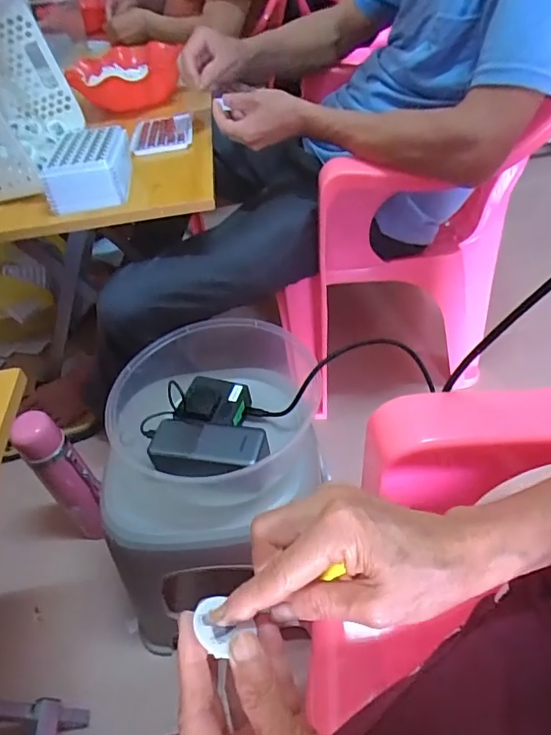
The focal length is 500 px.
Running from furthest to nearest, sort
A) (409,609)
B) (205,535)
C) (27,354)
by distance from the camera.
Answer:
(27,354) → (205,535) → (409,609)

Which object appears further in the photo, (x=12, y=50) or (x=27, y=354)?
(x=27, y=354)

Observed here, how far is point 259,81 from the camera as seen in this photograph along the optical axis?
0.873m

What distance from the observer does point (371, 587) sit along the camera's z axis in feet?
0.788

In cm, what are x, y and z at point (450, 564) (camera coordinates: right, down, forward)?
(8.5, 9.5, 24.1)

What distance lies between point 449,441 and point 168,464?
12.41 inches

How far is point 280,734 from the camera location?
0.209 metres

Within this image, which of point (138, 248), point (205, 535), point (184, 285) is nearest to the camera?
point (205, 535)

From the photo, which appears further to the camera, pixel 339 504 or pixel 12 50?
pixel 12 50

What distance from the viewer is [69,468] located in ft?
2.442

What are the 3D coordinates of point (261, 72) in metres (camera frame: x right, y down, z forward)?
(-0.023, -0.498, 0.841)

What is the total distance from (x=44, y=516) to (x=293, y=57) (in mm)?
923

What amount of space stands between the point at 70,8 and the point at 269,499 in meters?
1.187

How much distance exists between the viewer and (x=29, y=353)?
1.227 metres

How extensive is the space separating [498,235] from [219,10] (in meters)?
0.815

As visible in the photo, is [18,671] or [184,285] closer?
[184,285]

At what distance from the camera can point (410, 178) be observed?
63.6 cm

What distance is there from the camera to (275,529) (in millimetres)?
267

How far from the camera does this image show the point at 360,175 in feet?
2.087

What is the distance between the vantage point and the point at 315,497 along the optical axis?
266 millimetres

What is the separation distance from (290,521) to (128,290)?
0.494m

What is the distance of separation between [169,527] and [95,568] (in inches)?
14.55

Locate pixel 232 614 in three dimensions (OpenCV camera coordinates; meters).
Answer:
(-0.021, 0.122, 0.245)
